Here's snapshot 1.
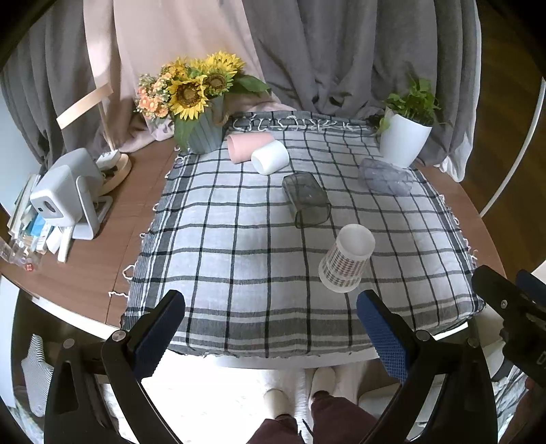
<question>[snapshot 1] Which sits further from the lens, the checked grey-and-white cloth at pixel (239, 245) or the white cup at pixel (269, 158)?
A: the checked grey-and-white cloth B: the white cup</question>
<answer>B</answer>
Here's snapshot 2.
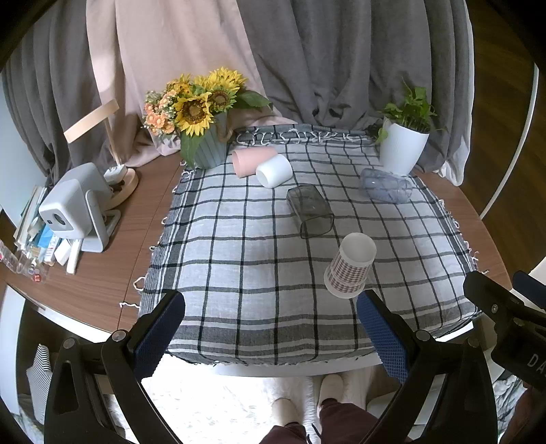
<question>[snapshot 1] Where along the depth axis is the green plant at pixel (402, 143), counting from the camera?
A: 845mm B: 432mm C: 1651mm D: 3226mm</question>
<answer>B</answer>
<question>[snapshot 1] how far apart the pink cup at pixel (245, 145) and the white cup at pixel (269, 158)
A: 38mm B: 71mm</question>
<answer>B</answer>
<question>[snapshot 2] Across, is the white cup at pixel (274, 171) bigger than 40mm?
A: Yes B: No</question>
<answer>A</answer>
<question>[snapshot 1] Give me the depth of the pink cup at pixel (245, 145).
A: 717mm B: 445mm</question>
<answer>B</answer>
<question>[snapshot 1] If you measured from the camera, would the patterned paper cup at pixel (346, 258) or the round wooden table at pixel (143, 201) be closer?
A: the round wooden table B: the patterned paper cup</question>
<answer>B</answer>
